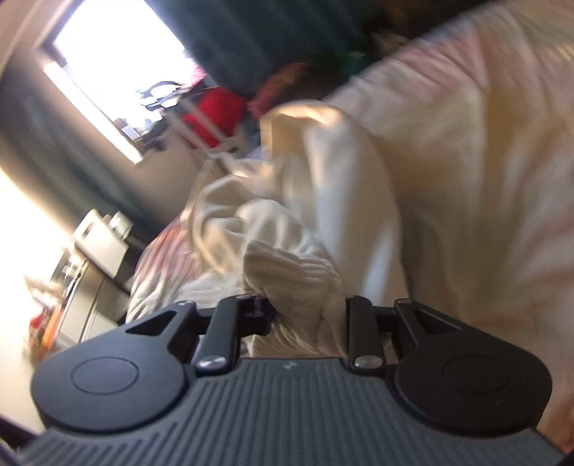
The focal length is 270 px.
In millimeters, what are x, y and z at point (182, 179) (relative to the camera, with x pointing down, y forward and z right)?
(-314, 1763, -784)

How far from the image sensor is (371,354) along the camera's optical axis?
6.0 cm

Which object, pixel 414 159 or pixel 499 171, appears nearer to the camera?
pixel 499 171

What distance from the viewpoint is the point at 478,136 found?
0.29 meters

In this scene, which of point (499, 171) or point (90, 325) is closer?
point (499, 171)

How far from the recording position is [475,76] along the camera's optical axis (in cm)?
34.3

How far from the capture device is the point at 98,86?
1365 millimetres

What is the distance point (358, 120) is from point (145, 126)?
172.5cm

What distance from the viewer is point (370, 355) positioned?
2.33 inches

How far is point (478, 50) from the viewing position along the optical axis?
36.5cm

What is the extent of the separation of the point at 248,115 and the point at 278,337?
1448 mm

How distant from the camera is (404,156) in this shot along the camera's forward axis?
36.4cm

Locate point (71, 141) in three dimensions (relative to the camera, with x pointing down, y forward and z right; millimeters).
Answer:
(-610, 1381, -1629)

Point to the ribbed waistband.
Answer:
(298, 287)

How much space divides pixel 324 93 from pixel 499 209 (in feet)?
3.16

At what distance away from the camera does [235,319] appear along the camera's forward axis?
0.08 metres

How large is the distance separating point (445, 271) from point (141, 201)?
207.0 centimetres

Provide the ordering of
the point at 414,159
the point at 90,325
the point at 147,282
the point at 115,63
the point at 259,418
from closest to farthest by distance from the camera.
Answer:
1. the point at 259,418
2. the point at 414,159
3. the point at 147,282
4. the point at 90,325
5. the point at 115,63
